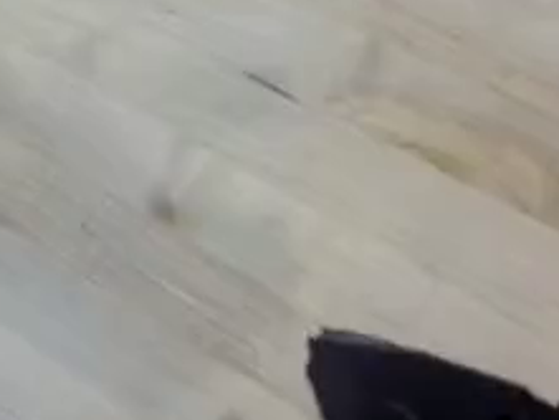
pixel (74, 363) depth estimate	475 mm
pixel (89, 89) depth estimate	509 mm
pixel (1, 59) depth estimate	519 mm
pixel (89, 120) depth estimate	505 mm
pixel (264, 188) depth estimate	486 mm
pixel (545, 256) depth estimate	465 mm
